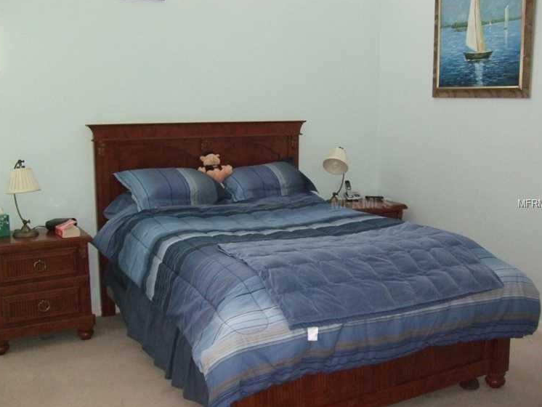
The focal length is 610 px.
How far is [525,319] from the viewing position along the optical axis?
2.79 m

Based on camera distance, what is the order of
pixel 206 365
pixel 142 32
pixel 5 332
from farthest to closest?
pixel 142 32 → pixel 5 332 → pixel 206 365

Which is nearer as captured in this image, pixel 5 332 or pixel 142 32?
pixel 5 332

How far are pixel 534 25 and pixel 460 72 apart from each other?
618 mm

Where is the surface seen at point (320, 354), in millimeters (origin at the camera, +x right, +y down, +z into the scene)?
(186, 572, 2309)

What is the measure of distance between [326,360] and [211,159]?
2.06 metres

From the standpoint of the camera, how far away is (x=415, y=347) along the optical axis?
253 centimetres

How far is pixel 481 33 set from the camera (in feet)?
12.6

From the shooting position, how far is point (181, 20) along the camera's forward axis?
403 cm

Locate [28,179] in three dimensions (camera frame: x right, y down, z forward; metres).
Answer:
(-1.36, -0.13, 3.40)

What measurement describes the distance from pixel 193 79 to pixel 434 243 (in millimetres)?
2097

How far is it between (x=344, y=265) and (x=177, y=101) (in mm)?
2040

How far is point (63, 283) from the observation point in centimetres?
344

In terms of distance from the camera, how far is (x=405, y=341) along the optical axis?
2.49m

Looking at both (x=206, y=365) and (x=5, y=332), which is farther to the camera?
(x=5, y=332)

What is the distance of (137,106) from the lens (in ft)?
13.0

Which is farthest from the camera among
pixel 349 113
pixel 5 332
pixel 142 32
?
pixel 349 113

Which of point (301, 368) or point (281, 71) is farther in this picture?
point (281, 71)

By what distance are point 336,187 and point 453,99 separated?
1137 mm

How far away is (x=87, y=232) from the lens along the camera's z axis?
3900mm

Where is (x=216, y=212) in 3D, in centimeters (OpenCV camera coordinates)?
(-31, 5, 353)

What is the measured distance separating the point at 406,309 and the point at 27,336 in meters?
2.14

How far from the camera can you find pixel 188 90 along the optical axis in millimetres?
4117
